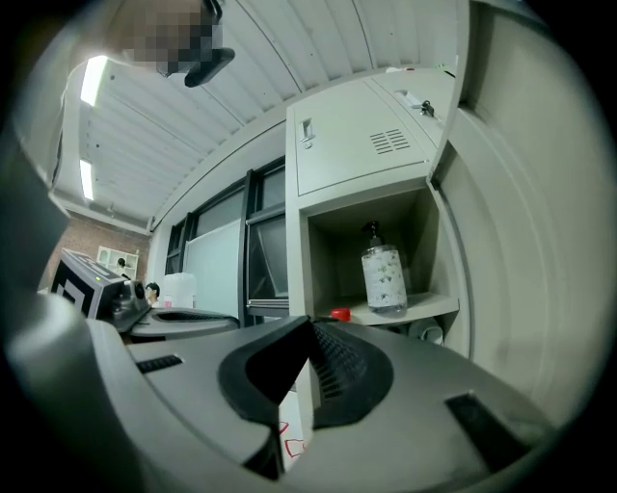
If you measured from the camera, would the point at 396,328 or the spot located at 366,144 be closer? the spot located at 366,144
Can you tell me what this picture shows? A fisheye view from a gripper shows its grey and black jaws in front of a pale metal cabinet with a pump bottle in an open compartment, with windows and ceiling lights in the room behind.
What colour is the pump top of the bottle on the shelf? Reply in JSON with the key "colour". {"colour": "black"}
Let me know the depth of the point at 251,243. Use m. 1.318 m
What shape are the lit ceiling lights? Long, narrow rectangles
